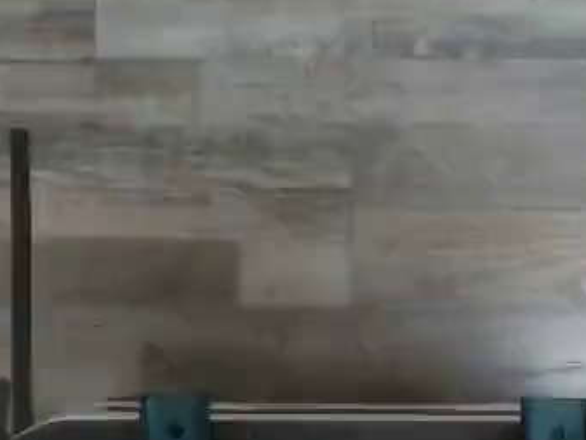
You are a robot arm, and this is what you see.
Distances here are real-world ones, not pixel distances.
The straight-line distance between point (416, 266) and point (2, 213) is 396 mm.
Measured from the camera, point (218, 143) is 998 mm away.
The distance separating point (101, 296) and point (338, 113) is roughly 284 mm.
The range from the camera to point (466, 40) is 1000 mm.
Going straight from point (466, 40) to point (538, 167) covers 137 mm.
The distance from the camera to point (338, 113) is 996 mm.
